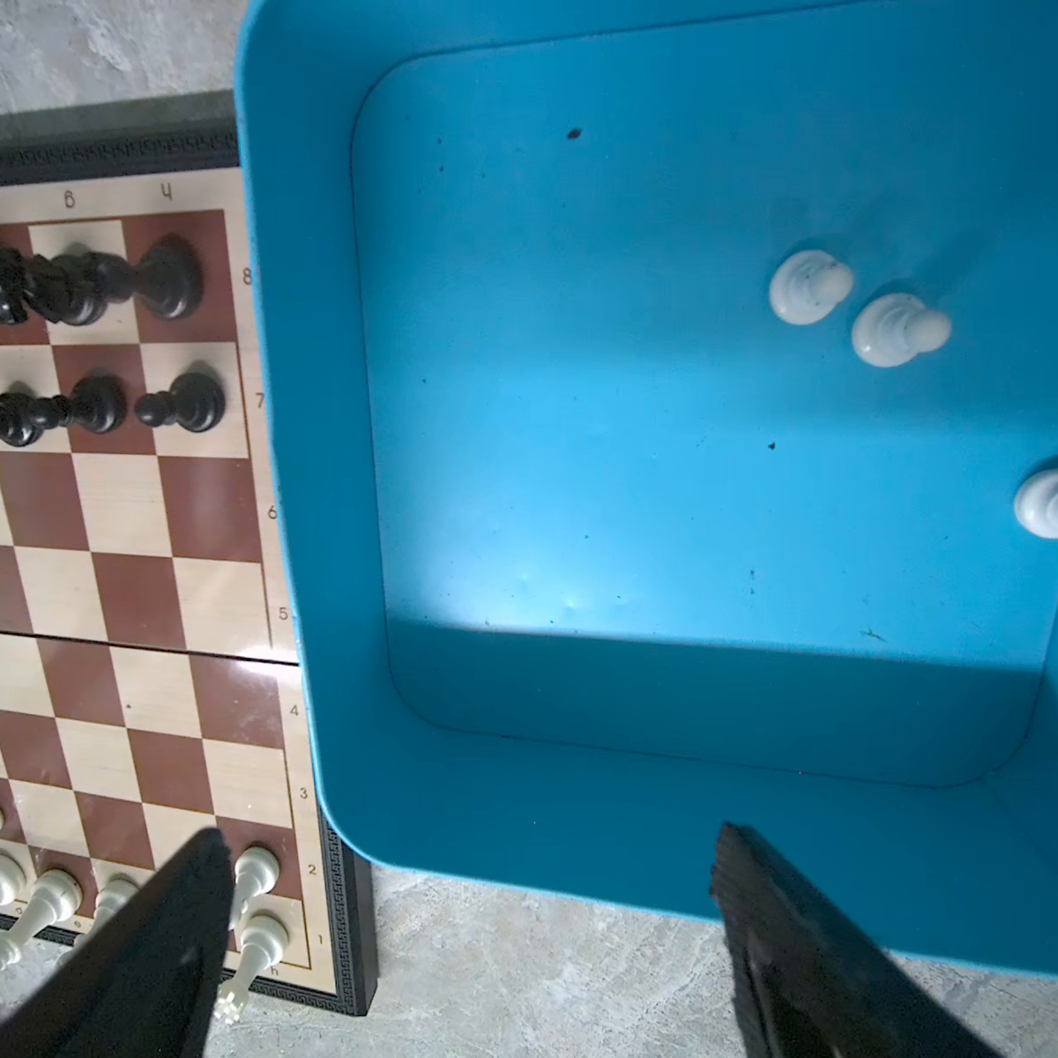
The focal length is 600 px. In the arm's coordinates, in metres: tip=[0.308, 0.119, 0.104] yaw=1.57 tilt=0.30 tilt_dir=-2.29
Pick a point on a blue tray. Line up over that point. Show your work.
Blue tray: at (744, 750)
Spot straight below the gripper: (532, 610)
Offset right in the image ≈ 0.065 m
Offset up in the image ≈ -0.037 m
Image right, in the arm's axes = (cos(yaw), sin(yaw)) = (cos(1.57), sin(1.57)) = (0.001, 1.000)
Image up, in the arm's axes = (-sin(yaw), cos(yaw)) = (-1.000, 0.001)
Move = offset right × image right + offset up × image up = 0.065 × (0.001, 1.000) + (-0.037) × (-1.000, 0.001) = (0.037, 0.065) m
Target = tip + move = (0.308, 0.119) + (0.037, 0.065) = (0.345, 0.184) m
Distance to move = √(0.037² + 0.065²) = 0.075 m
Lined up before moving (within 0.02 m)? 0.075 ≥ 0.02, so no
